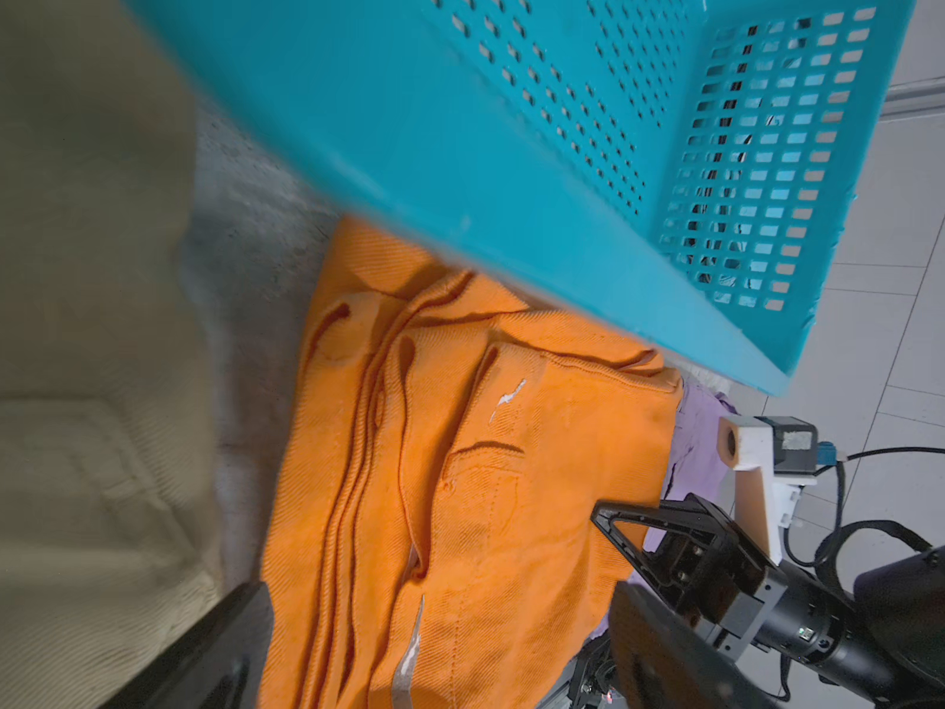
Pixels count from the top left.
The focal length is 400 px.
In the gripper's forward direction, the gap from the tips to the turquoise basket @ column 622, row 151 measures 0.193 m.
To line the gripper up with the turquoise basket, it should move 0.099 m to the right and 0.085 m up.
